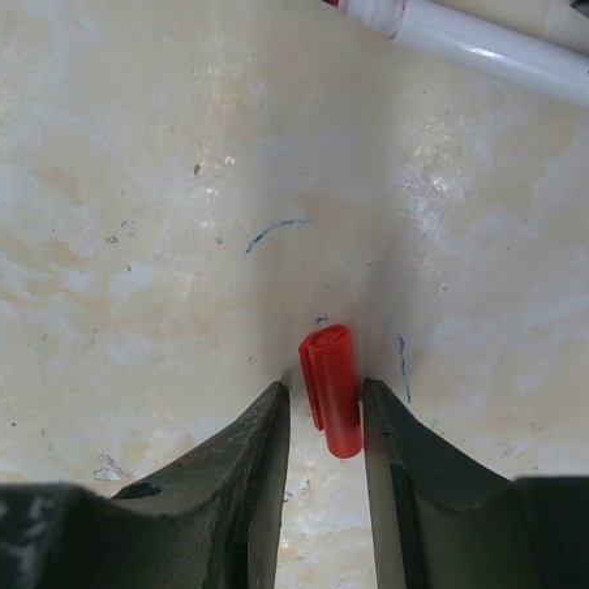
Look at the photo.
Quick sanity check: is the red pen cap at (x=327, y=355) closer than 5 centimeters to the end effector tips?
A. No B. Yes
B
